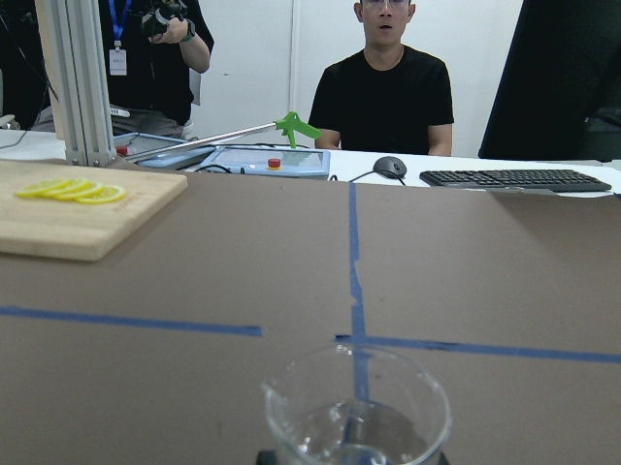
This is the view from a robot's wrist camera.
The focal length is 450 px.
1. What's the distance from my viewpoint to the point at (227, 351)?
About 309 mm
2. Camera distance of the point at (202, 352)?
About 306 mm
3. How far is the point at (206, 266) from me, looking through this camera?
About 418 mm
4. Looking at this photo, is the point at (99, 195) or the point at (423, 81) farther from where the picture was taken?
The point at (423, 81)
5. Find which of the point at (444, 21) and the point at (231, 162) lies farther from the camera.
The point at (444, 21)
